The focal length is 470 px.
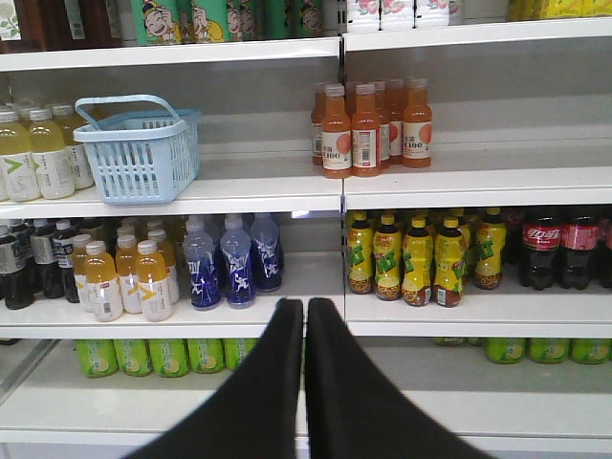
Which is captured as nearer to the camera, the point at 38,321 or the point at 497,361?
the point at 38,321

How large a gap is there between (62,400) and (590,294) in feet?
4.300

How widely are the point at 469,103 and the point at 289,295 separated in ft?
2.164

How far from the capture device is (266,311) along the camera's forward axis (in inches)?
43.51

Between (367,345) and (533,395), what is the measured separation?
425mm

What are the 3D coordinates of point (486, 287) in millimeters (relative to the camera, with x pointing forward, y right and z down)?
(1125, 431, 172)

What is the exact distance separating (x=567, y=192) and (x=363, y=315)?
1.572 feet

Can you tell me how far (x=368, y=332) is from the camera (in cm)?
103.5

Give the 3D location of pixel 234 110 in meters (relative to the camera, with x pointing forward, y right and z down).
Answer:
(1.247, -0.182, -0.275)

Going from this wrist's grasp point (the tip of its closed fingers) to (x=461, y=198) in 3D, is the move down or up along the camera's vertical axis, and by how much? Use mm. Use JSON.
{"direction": "up", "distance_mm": 62}

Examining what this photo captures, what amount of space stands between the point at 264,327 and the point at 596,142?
0.931 metres

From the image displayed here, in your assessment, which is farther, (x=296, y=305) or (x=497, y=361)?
(x=497, y=361)

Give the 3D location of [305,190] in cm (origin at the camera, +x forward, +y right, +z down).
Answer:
(97.9, 0.3, -5.0)

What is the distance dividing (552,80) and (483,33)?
46.6 centimetres

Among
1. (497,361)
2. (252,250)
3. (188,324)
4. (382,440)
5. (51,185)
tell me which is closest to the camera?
(382,440)

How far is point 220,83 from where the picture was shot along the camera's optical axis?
1.228 meters

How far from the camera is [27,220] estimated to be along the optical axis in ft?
3.900

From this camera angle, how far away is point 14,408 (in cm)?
120.0

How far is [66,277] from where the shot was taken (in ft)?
3.813

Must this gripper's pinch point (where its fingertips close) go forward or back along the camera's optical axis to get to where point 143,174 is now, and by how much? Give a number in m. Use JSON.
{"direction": "forward", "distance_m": 0.794}

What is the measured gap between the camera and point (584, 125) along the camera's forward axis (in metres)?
1.186

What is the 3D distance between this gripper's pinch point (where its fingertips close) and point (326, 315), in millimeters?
17

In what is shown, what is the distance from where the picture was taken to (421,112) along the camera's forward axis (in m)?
1.058

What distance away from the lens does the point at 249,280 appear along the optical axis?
111.2 centimetres

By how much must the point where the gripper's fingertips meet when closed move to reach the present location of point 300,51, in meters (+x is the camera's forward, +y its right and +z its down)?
(0.726, -0.006, -0.322)

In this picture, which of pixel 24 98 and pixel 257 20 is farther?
pixel 24 98

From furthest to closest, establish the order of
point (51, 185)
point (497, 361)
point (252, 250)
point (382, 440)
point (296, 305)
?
point (497, 361) > point (252, 250) > point (51, 185) > point (296, 305) > point (382, 440)
